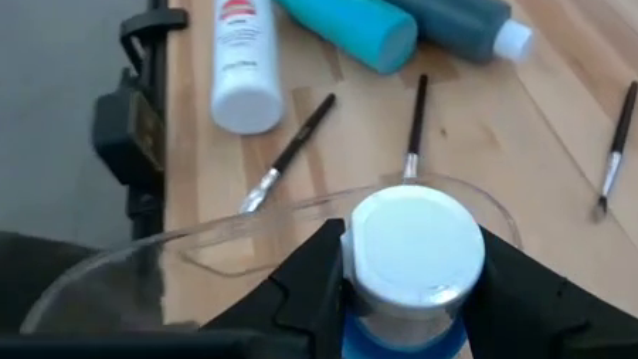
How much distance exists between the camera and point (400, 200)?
89 millimetres

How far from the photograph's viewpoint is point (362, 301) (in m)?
0.09

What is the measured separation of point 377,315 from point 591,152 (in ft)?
0.93

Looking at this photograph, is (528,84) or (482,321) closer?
(482,321)

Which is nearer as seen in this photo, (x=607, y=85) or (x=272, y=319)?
(x=272, y=319)

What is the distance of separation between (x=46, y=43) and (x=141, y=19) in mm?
1787

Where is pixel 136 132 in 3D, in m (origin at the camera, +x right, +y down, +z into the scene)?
(-0.110, -0.029, 0.290)

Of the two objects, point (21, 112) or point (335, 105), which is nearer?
point (335, 105)

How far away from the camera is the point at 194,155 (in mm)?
338

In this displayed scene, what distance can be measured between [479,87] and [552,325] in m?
0.32

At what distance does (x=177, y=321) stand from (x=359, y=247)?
213 millimetres

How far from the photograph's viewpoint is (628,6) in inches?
15.25

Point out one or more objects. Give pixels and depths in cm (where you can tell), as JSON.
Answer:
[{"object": "clear plastic tray", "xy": [118, 266]}, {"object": "white cap", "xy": [411, 258], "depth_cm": 8.2}]

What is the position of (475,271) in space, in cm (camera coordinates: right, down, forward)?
(2.8, 1.7, 8.1)

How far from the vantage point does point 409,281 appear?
80 mm

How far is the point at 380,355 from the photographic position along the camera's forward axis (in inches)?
3.78

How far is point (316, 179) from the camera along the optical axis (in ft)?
1.03

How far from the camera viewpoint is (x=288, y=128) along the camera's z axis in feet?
1.13
